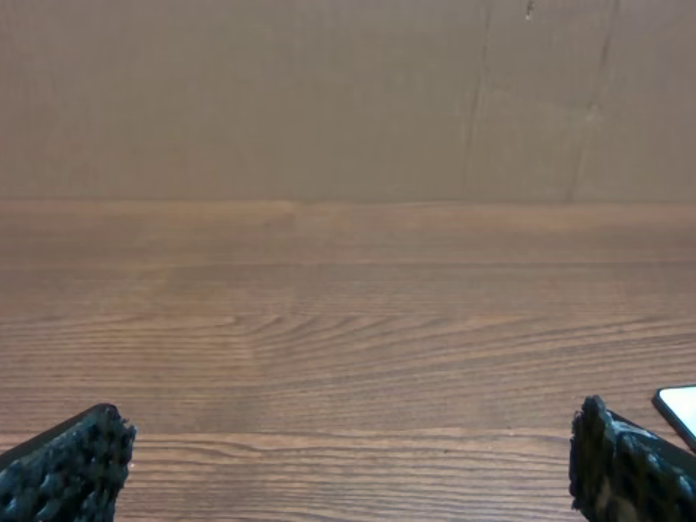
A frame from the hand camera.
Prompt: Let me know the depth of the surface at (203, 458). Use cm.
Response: The camera is 28.4 cm from the surface at (203, 458).

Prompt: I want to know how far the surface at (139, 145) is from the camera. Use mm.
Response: 588 mm from the camera.

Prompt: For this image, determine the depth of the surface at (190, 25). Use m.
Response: 0.525 m or so.

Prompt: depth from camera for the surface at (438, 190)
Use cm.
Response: Its depth is about 62.0 cm.

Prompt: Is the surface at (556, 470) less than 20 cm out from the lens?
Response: Nope

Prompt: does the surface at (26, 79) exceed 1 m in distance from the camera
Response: Nope

